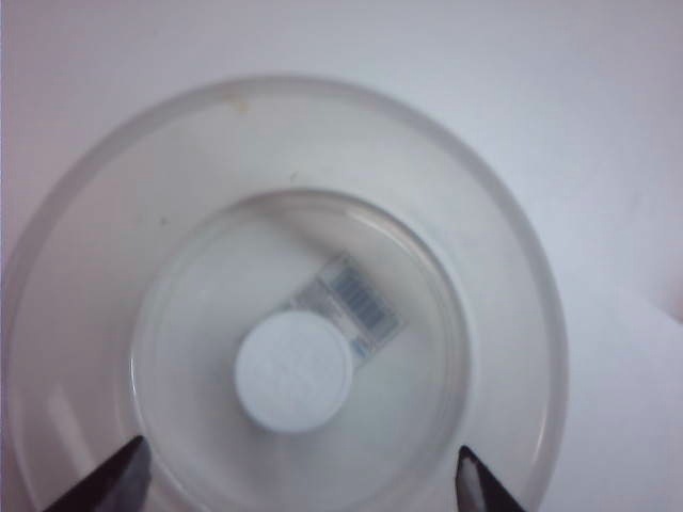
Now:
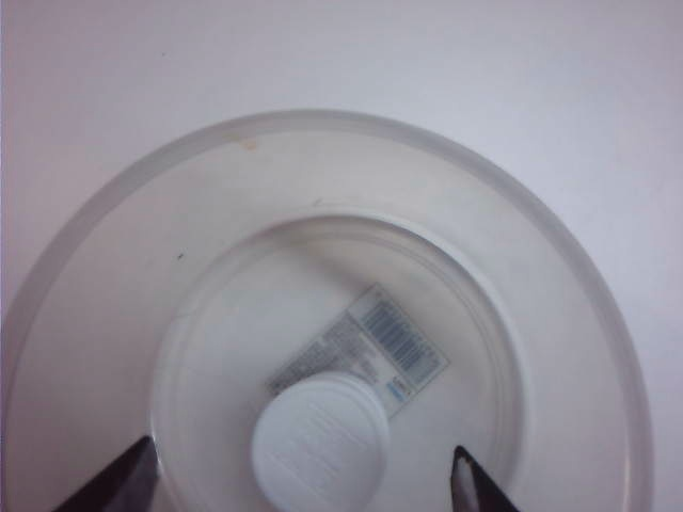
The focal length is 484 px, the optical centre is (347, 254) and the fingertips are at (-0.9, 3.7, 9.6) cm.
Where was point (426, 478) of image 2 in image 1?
[384, 418]
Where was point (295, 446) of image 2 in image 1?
[272, 367]
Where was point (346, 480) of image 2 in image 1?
[317, 397]
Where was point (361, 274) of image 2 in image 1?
[331, 243]
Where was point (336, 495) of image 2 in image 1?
[308, 409]
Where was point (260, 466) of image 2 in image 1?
[242, 383]
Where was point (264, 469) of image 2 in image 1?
[244, 385]
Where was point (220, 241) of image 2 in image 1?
[203, 207]
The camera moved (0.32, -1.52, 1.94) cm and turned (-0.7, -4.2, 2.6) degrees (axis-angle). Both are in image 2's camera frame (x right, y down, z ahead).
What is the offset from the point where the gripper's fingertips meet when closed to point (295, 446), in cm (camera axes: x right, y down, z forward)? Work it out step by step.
Same point in image 1: (272, 367)
Lens distortion: small
With the camera's turn undone = (272, 367) rotated by (0.7, 4.2, -2.6) degrees = (313, 362)
Parallax in y = 362 − 446 = -84 px
Pixels from centre = 362 − 254 = 108 px
Depth = (focal length × move down − pixels from centre × move ahead) / parallax = (484 × (-1.52) − 108 × 1.94) / (-84) = (-735.68 − 209.52) / (-84) = -945.2 / (-84) = 11.3 cm
Right of the camera = (x − centre x) × depth / focal length = (295 − 347) × 11.3 / 484 = -1.2 cm
Down from the camera = (y − centre y) × depth / focal length = (446 − 254) × 11.3 / 484 = 4.5 cm
From the fingertips = (right, down, depth) − fingertips = (-1.2, 4.5, 11.3) − (-0.9, 3.7, 9.6) = (-0.3, 0.8, 1.7) cm
If I closed now, would that point be between the fingertips? maybe
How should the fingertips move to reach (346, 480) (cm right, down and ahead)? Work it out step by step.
Same point in image 1: (317, 397)
Lens distortion: small
With the camera's turn undone = (317, 397) rotated by (0.7, 4.2, -2.6) degrees = (359, 391)
Parallax in y = 391 − 480 = -89 px
Pixels from centre = 391 − 254 = 137 px
Depth = (focal length × move down − pixels from centre × move ahead) / parallax = (484 × (-1.52) − 137 × 1.94) / (-89) = (-735.68 − 265.78) / (-89) = -1001.46 / (-89) = 11.3 cm
Right of the camera = (x − centre x) × depth / focal length = (346 − 347) × 11.3 / 484 = 0.0 cm
Down from the camera = (y − centre y) × depth / focal length = (480 − 254) × 11.3 / 484 = 5.3 cm
From the fingertips = (right, down, depth) − fingertips = (0.0, 5.3, 11.3) − (-0.9, 3.7, 9.6) = (0.9, 1.6, 1.7) cm
If I closed now, would that point be between the fingertips? no
